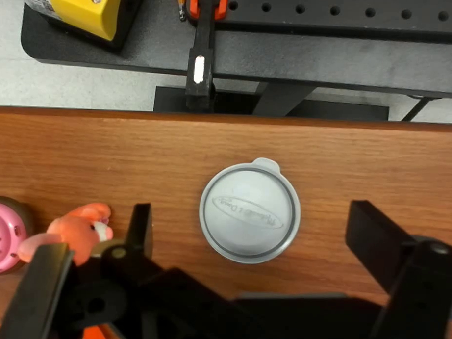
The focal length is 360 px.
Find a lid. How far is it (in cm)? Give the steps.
Position in the image: (248, 201)
Edges: (201, 227), (298, 199)
Size in pixels = √((298 − 201)² + (227 − 199)²) = 101 px
Real size ≈ 6.8 cm
Depth = focal length × real size ÷ size in pixels = 360 × 6.8 ÷ 101 = 24.2 cm
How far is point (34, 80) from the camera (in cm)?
106.7
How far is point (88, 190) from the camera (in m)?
0.264
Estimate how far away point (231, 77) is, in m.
0.306
